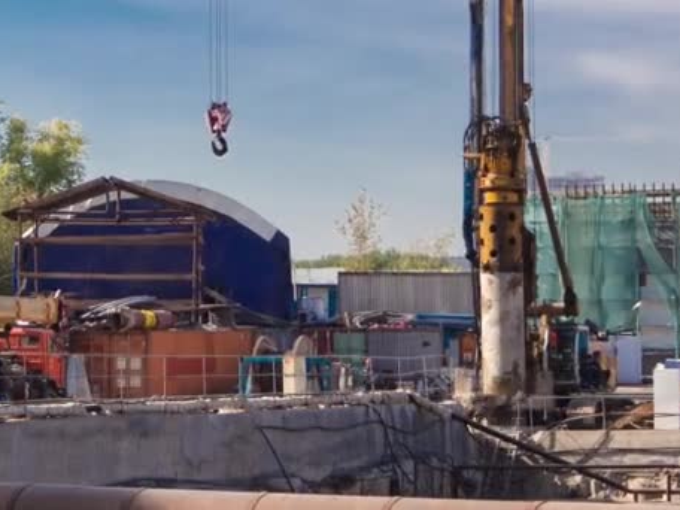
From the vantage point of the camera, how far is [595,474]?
27.3 m

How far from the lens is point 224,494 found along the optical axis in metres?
7.72

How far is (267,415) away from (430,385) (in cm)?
1261

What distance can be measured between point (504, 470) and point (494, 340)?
16.1ft

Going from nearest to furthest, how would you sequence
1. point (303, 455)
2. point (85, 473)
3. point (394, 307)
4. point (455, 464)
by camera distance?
point (85, 473) < point (303, 455) < point (455, 464) < point (394, 307)

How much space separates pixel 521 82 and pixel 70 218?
13.1 m

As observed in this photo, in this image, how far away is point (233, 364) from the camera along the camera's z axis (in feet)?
109

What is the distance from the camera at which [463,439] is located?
96.7ft

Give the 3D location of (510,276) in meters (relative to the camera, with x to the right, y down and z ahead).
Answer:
(3.80, 0.48, 32.86)

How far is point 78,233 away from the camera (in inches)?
1669

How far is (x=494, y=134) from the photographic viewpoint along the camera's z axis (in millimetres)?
33552

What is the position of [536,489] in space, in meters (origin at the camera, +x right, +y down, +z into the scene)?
(3.78, 4.52, 28.39)

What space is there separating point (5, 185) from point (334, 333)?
119 feet

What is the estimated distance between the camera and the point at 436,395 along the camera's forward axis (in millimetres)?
32869

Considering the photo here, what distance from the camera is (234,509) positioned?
756cm

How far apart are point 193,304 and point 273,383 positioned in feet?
28.2

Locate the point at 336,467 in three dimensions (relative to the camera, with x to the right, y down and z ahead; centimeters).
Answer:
(-6, 354, 2456)

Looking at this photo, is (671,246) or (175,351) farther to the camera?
(671,246)

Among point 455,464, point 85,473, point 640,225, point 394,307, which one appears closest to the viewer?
point 85,473

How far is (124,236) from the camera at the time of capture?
135 feet

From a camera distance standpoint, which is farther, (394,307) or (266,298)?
(394,307)

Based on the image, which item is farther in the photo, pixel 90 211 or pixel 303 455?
pixel 90 211

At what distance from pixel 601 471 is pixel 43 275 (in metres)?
17.6
